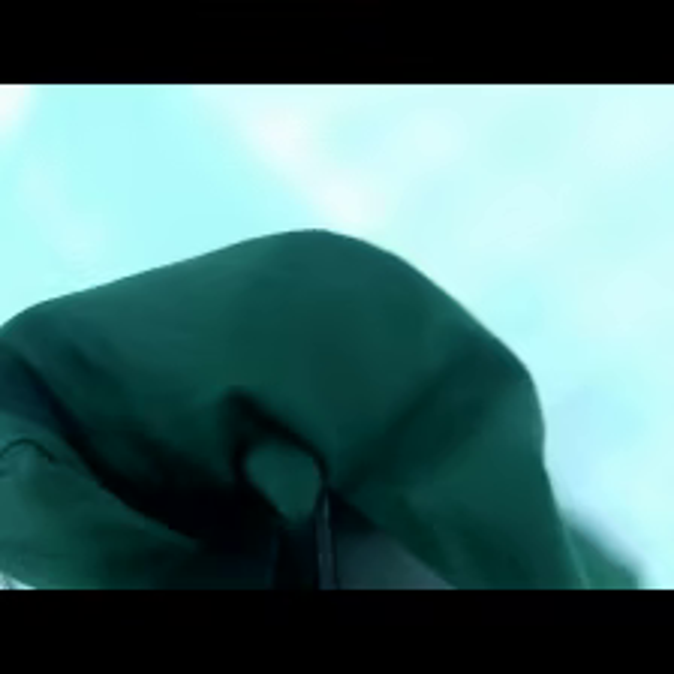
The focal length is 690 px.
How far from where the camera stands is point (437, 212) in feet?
1.459

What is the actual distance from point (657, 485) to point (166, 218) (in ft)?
1.183

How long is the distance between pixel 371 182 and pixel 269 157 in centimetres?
8.0

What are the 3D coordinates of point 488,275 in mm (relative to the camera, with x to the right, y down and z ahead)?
(121, -61, 424)

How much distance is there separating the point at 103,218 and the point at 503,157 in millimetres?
289

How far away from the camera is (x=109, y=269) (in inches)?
20.07

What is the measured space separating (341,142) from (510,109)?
0.112 m

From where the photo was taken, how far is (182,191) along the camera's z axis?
50.4cm

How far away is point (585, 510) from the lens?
1.244 feet

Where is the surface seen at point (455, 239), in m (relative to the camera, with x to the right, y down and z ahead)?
(0.103, -0.086, 0.437)

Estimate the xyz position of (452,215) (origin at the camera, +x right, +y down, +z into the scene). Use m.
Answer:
(0.102, -0.102, 0.441)

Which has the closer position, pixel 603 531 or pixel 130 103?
pixel 603 531

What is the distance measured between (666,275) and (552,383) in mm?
87

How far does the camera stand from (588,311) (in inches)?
15.76

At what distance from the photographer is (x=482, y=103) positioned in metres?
0.455

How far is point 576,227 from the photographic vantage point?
0.415 metres

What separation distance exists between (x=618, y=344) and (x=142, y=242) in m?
0.326

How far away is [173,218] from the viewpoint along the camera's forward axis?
502 mm

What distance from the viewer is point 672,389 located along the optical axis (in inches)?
14.81
